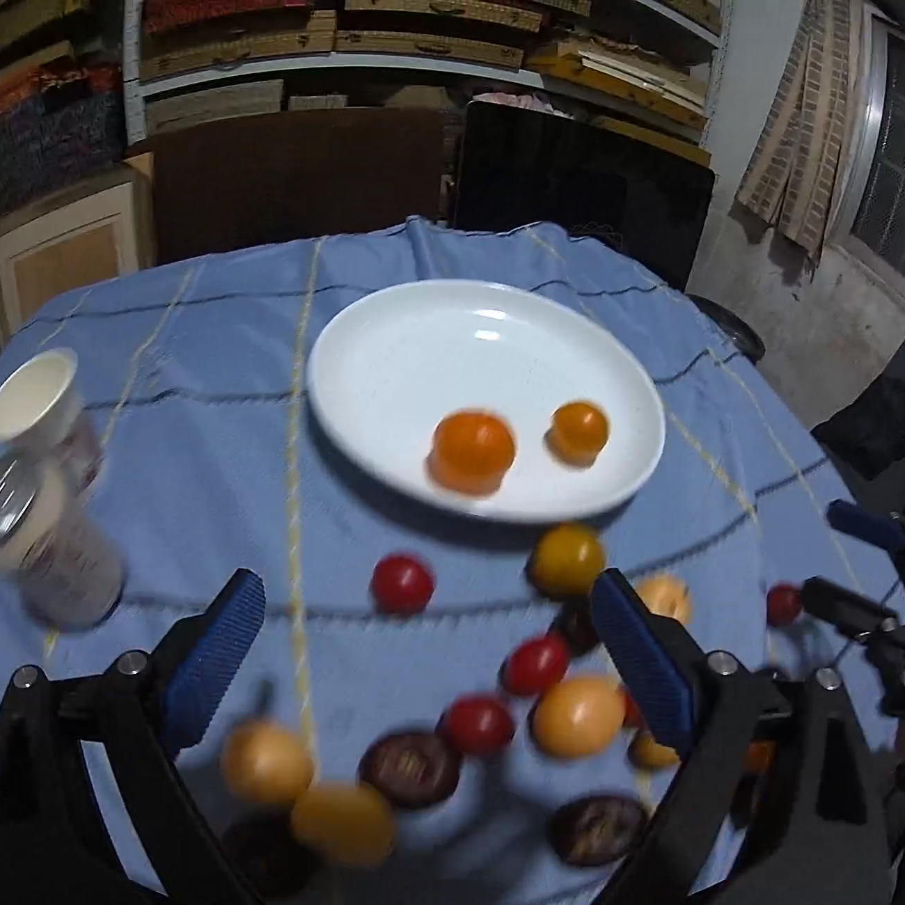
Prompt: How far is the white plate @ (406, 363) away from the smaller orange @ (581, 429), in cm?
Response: 14.4 cm

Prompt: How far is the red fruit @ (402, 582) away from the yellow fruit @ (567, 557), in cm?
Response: 8.1 cm

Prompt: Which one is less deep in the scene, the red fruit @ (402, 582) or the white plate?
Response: the red fruit

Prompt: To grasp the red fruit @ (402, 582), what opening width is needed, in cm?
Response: 3.1 cm

